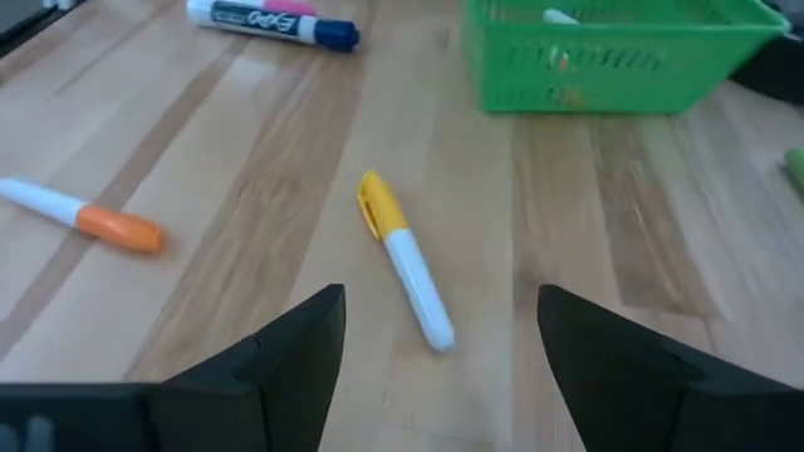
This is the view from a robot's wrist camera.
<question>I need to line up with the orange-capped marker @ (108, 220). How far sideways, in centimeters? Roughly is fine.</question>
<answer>left 13 cm</answer>
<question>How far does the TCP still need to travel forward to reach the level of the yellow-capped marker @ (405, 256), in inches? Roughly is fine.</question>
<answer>approximately 2 in</answer>
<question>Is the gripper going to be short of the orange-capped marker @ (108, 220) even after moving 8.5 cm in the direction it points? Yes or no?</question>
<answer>no</answer>
